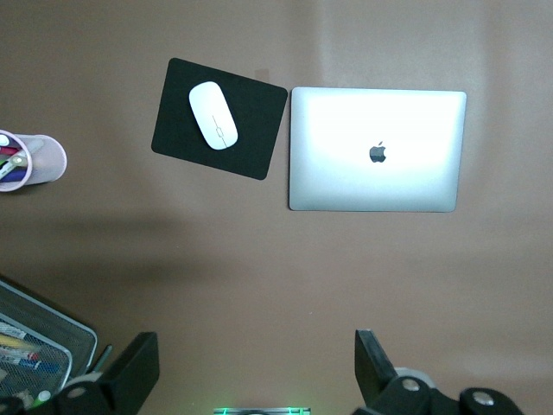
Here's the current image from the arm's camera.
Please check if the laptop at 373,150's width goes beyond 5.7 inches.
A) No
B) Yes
B) Yes
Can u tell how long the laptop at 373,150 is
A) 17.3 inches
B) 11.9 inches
B) 11.9 inches
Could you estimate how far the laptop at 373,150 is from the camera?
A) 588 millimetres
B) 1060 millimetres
A) 588 millimetres
